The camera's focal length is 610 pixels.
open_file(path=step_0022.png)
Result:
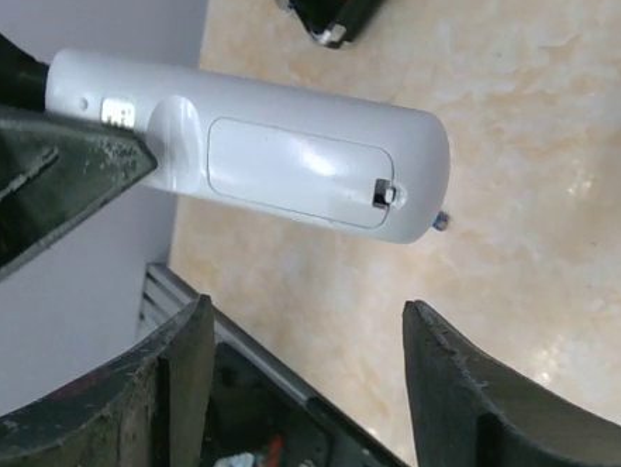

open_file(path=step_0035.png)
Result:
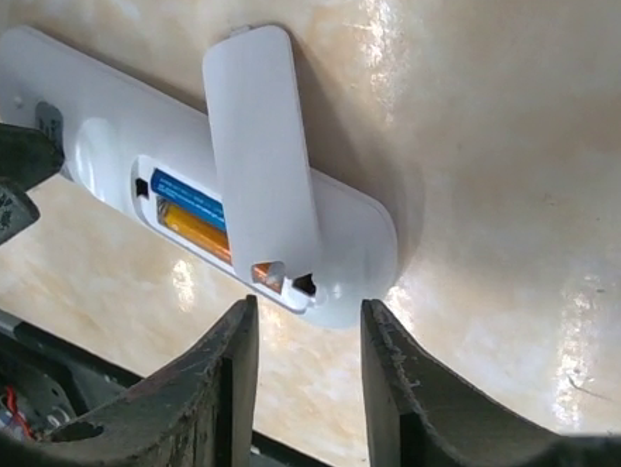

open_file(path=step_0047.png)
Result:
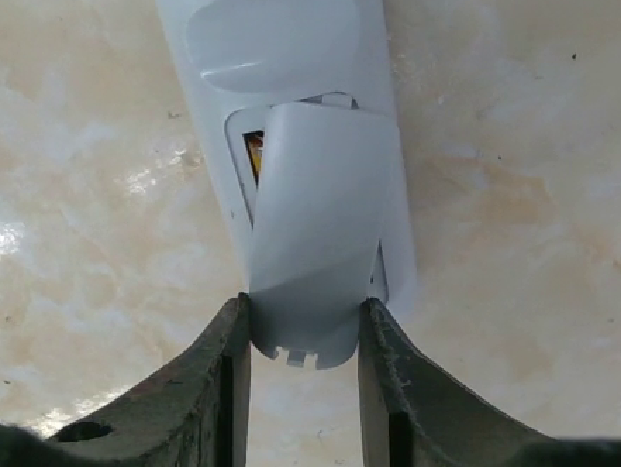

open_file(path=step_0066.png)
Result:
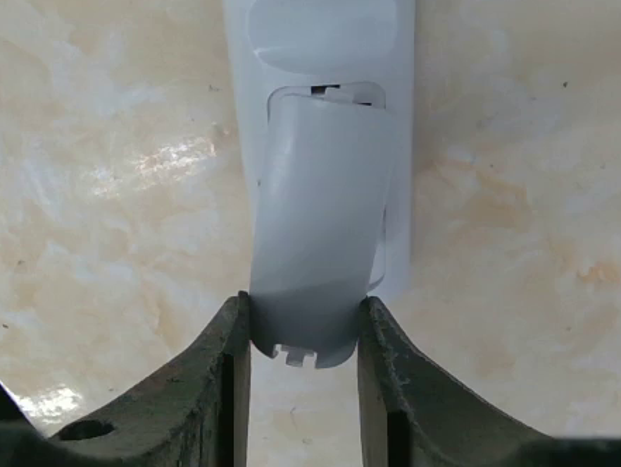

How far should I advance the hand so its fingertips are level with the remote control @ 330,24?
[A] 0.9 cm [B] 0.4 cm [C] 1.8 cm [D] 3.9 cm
D
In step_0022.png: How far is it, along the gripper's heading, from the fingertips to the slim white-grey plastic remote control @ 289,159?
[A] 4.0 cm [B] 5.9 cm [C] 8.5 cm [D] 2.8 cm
B
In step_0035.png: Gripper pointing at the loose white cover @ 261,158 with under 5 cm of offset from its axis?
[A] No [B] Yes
B
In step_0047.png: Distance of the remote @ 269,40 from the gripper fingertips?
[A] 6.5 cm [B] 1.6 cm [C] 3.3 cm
A
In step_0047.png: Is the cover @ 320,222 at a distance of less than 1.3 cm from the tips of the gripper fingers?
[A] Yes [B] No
B
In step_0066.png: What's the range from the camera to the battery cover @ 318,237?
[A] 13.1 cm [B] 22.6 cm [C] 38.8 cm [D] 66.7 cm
A
